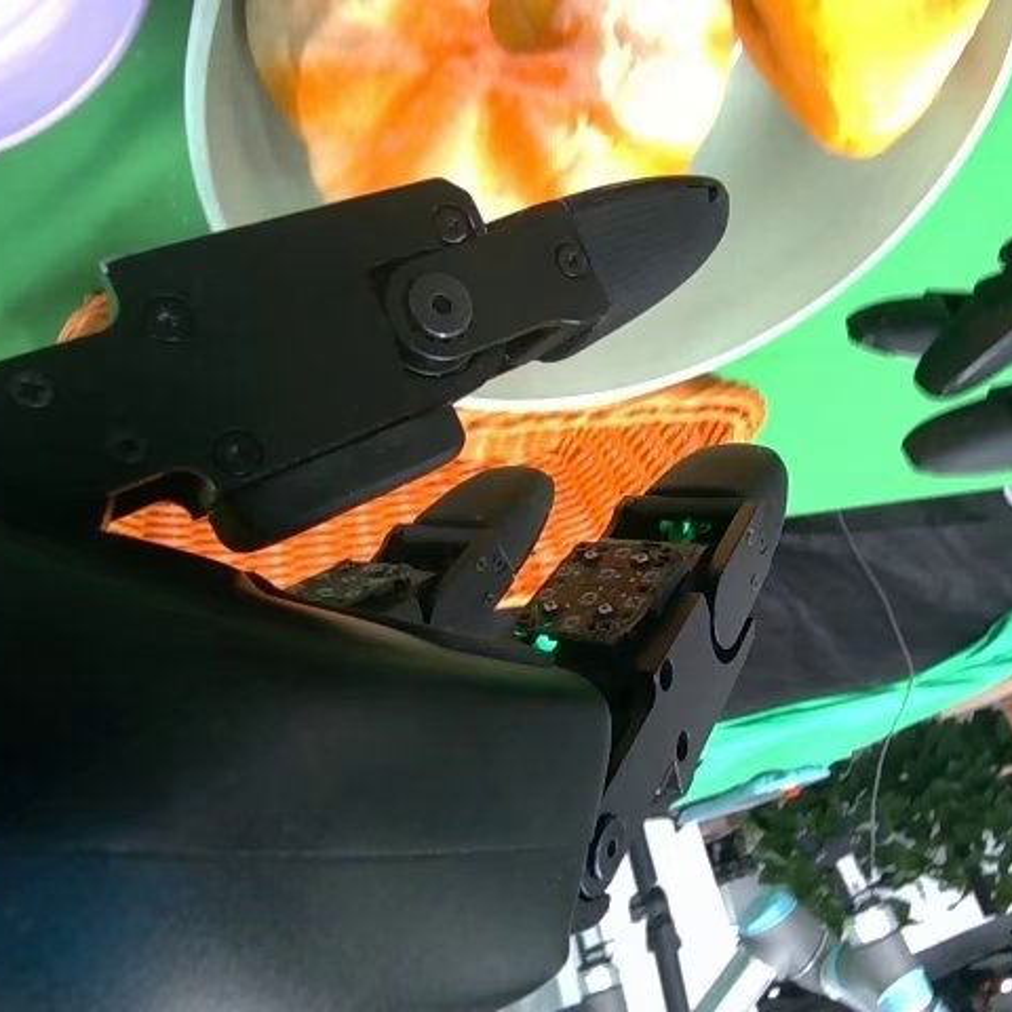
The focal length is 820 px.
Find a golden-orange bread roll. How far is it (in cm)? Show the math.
Pixel: (519, 100)
Edges: (281, 108), (717, 108)
Size in pixels = 717 − 281 = 436 px
Physical size ≈ 10.0 cm
Depth = focal length × physical size / size in pixels = 820 × 10.0 / 436 = 18.8 cm
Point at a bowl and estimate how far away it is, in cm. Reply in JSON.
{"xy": [819, 216], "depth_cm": 26.8}
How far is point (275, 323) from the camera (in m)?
0.07
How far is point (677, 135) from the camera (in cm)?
18.6
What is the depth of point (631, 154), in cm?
18.4
